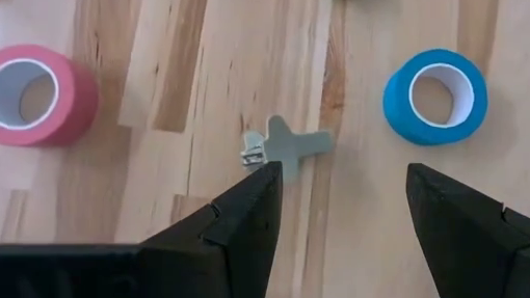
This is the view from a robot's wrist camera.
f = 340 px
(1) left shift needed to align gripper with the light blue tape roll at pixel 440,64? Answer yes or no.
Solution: No
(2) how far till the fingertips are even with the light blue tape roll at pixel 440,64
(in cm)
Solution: ~12.1 centimeters
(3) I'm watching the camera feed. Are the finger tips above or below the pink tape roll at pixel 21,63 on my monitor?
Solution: Below
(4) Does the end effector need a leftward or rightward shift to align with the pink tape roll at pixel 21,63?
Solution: Left
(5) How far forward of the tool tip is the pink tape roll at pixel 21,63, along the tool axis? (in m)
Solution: ~0.105 meters
